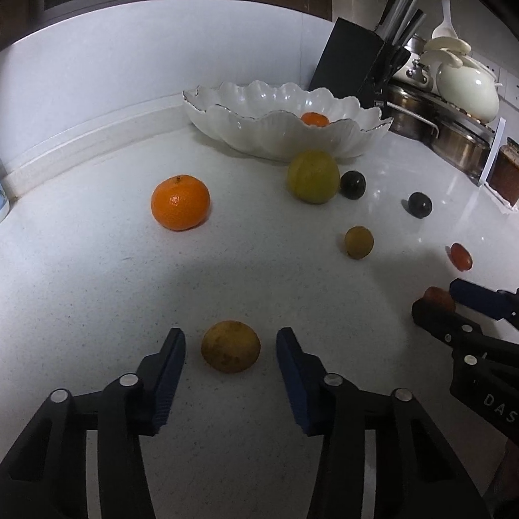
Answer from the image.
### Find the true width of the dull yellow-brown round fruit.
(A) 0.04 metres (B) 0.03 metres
B

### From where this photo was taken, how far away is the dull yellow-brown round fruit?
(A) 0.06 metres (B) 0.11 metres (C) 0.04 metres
B

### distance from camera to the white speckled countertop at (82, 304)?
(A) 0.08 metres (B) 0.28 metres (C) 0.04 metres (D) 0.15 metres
D

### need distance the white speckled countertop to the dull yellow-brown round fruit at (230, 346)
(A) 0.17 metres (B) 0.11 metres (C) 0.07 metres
B

